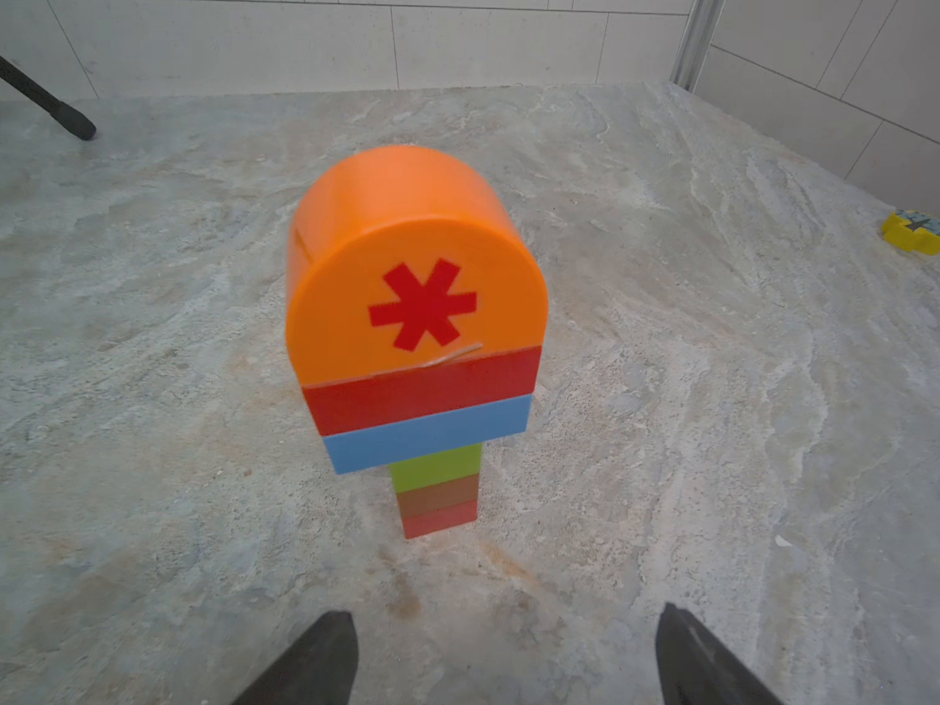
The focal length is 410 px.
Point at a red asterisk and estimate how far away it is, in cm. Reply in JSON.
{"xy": [424, 307], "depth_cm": 8.6}
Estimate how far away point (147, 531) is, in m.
0.16
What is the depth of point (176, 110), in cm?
39.3
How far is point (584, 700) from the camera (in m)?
0.14
